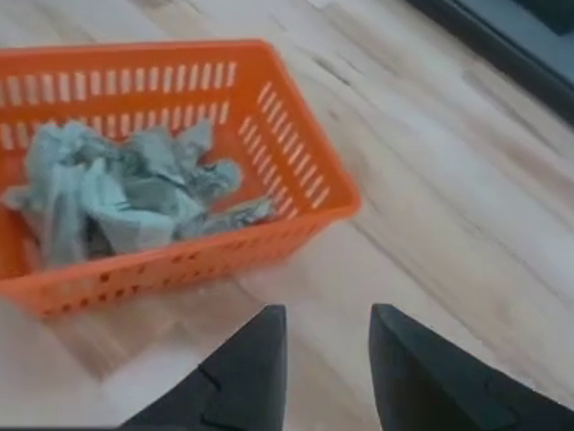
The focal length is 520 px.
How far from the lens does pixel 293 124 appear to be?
261 mm

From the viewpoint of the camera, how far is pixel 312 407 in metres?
0.229

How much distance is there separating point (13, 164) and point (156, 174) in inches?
2.71

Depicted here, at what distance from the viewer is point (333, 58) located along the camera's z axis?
386 mm

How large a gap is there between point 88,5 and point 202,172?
0.176 meters

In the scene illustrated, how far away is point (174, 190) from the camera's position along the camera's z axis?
24.1 cm

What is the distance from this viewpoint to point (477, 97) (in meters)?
0.414

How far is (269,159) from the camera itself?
11.00 inches

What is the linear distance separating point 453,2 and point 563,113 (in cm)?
13.4

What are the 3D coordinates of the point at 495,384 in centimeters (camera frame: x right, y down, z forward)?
(2.8, 2.3, 7.0)

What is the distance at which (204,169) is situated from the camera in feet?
0.794

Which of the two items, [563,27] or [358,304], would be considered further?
[563,27]

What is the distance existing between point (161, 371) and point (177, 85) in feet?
0.468

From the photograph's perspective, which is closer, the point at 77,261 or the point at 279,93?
the point at 77,261

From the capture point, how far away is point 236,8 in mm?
385

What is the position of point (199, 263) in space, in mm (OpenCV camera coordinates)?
(-37, 20, 218)

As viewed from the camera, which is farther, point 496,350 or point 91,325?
point 496,350

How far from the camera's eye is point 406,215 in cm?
31.6

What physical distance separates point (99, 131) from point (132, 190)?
0.167 ft

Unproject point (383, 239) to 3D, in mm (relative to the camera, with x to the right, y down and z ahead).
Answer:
(56, 14, 300)

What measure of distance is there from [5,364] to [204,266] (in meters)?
0.088

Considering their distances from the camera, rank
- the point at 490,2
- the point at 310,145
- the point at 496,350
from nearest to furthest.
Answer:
the point at 310,145, the point at 496,350, the point at 490,2

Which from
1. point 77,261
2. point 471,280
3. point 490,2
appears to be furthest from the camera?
point 490,2
